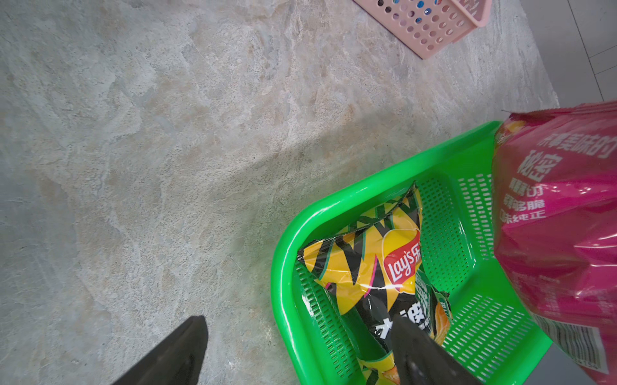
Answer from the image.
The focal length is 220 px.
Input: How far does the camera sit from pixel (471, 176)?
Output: Looks like 32.2 cm.
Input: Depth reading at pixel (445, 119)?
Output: Roughly 37.1 cm from the viewpoint.
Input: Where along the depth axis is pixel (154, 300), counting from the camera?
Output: About 21.0 cm.
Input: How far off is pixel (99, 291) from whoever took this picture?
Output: The depth is 19.7 cm.
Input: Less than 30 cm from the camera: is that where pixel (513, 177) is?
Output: Yes
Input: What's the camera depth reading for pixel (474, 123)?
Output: Around 39.7 cm.
